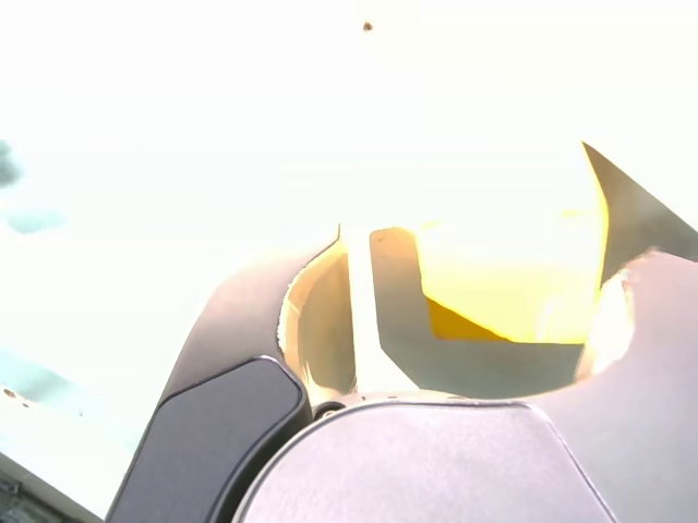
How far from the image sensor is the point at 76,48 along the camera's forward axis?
13.9 cm

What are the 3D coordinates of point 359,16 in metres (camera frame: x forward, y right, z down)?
(0.110, 0.003, -0.064)

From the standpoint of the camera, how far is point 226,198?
0.160 m

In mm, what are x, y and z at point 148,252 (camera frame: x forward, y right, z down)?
(190, -88, -4)

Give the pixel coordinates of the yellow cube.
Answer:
[513,284]

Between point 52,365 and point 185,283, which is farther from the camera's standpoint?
point 52,365

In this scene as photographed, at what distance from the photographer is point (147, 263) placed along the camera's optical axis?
0.194 m

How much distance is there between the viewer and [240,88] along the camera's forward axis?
132 mm

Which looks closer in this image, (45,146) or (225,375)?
(225,375)

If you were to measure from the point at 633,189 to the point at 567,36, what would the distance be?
4.6 cm

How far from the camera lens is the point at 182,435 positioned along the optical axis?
0.065 m

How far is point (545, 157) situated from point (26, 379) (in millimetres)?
371

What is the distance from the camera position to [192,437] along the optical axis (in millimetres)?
64

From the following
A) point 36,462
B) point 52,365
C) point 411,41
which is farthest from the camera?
point 36,462

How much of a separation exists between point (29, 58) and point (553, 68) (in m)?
0.167

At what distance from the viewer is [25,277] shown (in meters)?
0.230

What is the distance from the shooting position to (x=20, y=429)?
385 millimetres

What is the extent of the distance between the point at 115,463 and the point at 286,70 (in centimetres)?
38.8
